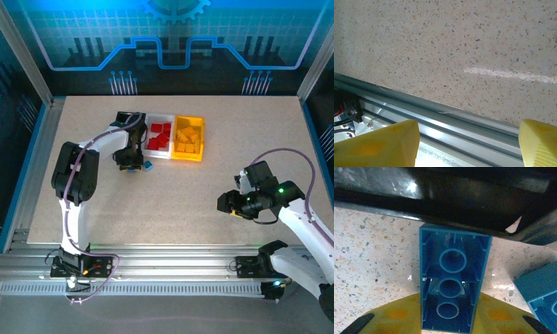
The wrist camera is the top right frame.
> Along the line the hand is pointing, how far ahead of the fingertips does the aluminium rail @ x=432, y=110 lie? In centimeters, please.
16.1
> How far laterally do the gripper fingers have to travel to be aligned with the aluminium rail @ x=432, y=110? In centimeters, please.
5.5 to the left
